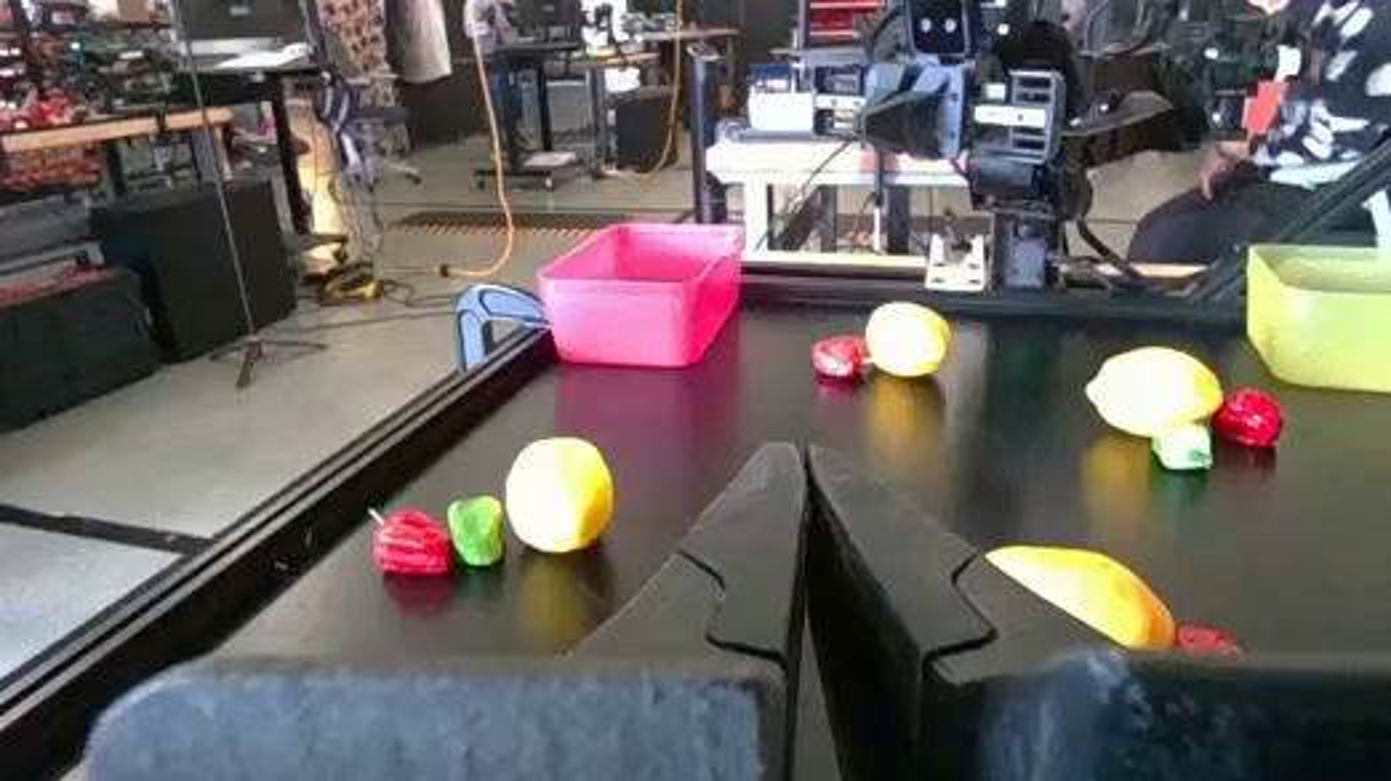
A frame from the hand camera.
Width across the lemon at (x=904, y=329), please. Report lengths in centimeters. approximately 5.7 cm
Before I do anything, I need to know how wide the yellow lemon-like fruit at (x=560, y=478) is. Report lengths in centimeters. approximately 4.9 cm
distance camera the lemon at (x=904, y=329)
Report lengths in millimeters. approximately 597 mm
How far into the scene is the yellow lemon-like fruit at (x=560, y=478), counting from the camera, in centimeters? approximately 40.7 cm
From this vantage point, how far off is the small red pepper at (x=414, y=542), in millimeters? approximately 402 mm
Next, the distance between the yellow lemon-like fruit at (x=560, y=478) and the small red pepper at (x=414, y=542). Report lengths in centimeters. approximately 7.4 cm
